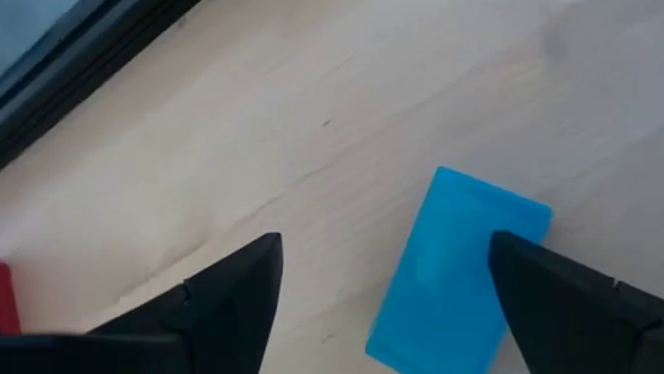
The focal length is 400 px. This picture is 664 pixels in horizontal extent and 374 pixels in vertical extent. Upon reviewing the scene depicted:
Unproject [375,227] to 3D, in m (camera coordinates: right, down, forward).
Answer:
(0.016, 0.014, 0.141)

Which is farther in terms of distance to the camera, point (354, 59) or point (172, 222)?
point (172, 222)

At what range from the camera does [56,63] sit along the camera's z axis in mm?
194

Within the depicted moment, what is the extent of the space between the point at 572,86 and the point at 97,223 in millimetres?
207

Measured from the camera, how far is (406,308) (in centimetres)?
11.7

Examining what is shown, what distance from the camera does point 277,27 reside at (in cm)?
16.4

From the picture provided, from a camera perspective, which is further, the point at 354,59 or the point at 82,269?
the point at 82,269

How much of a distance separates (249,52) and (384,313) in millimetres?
118

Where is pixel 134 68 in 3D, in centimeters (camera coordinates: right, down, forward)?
(-9.4, -5.7, 19.3)

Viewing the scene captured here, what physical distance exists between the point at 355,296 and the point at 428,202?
4.6 cm

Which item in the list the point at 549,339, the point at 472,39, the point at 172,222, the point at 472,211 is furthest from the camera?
the point at 172,222

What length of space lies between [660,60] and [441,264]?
0.089 meters

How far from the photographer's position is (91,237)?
7.68 inches

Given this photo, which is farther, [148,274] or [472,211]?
[148,274]

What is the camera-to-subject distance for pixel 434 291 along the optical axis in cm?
11.5

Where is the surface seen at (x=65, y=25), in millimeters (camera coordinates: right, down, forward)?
(-121, -74, 186)

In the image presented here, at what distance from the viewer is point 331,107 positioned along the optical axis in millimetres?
152

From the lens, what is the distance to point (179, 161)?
17.8cm

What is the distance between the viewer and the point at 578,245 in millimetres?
116

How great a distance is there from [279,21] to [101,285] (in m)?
0.145

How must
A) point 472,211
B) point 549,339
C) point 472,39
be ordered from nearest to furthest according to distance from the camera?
point 549,339, point 472,211, point 472,39

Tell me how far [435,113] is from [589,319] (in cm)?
8.6

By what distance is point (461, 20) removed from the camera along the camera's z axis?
0.135m
